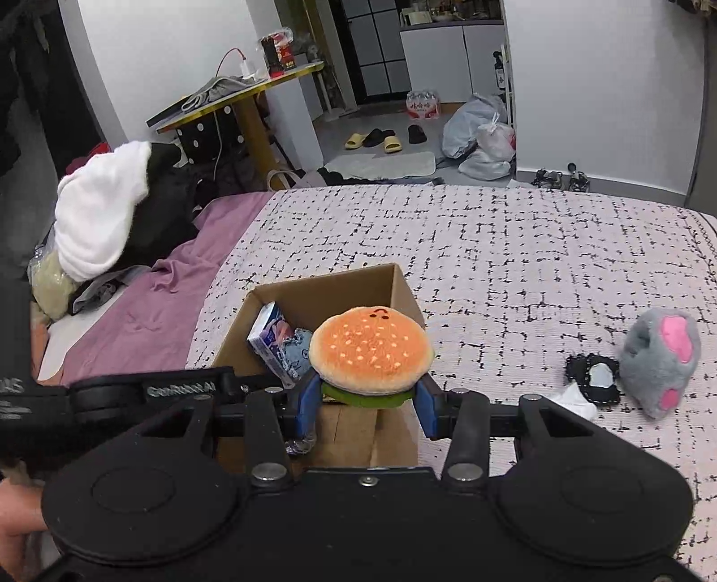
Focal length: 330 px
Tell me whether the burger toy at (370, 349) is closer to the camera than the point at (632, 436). Yes.
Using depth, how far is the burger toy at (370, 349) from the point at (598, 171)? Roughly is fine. 153 cm.
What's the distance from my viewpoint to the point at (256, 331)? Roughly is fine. 28 cm.
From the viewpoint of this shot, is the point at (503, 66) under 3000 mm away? Yes.
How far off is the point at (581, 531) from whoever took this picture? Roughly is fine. 3 cm.
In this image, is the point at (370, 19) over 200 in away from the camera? No.
